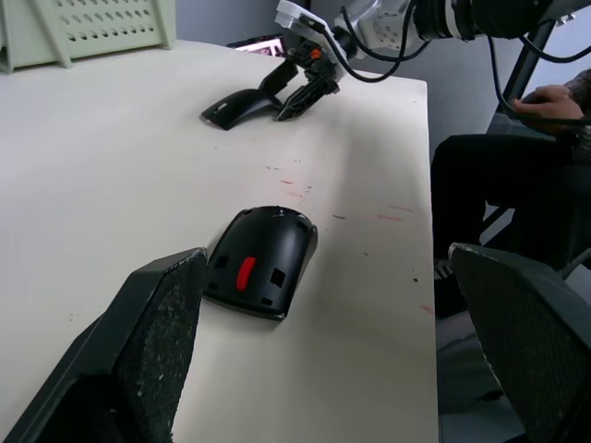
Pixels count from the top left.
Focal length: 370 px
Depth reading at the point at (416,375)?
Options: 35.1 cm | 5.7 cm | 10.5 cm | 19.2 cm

19.2 cm

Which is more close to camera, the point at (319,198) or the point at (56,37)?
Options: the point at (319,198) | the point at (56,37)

the point at (319,198)

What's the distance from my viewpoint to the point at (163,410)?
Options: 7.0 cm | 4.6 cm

7.0 cm

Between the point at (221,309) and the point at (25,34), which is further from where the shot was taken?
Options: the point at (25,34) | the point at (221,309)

the point at (25,34)

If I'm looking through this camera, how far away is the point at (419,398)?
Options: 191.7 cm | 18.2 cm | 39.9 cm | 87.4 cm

18.2 cm

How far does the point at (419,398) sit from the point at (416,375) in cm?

1.3 cm.

